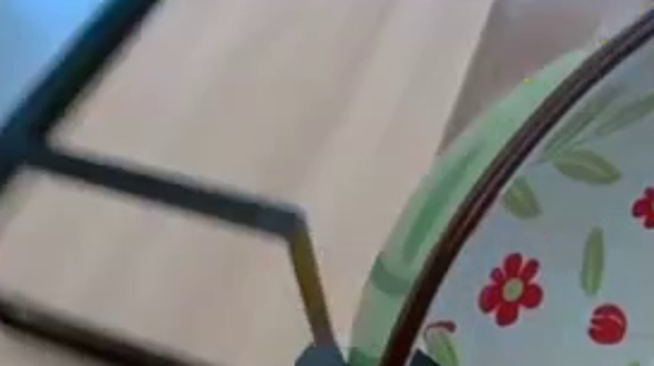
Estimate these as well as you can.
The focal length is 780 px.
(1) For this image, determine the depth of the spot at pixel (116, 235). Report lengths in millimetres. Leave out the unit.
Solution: 443
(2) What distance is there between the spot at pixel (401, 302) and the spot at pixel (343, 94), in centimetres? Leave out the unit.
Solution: 40.6
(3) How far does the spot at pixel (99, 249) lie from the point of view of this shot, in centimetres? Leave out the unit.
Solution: 43.6
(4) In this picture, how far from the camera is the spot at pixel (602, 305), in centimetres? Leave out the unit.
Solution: 14.3
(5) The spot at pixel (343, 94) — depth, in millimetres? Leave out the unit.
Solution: 489
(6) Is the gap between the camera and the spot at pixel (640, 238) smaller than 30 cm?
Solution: Yes
